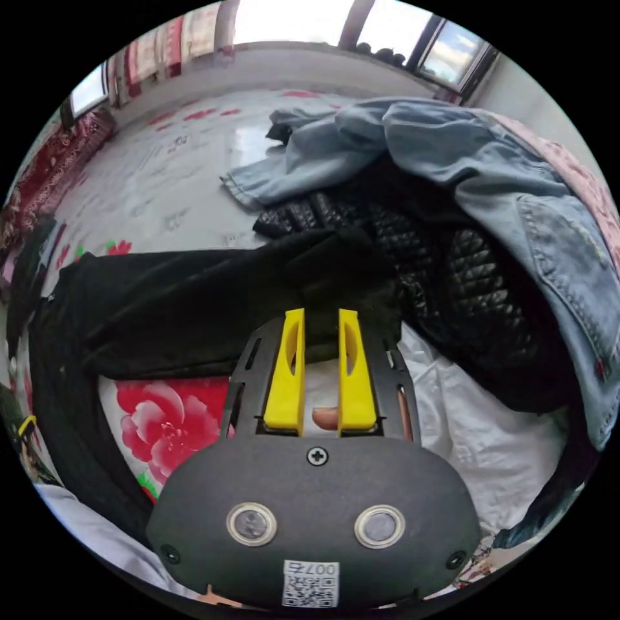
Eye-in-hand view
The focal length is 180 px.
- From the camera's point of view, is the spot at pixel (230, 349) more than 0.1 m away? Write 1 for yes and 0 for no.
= 1
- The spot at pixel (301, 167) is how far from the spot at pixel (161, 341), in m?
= 0.410
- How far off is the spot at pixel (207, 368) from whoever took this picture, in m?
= 0.224
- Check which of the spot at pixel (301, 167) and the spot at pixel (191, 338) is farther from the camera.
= spot at pixel (301, 167)
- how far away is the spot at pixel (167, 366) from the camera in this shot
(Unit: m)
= 0.217
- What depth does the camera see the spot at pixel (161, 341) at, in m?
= 0.224
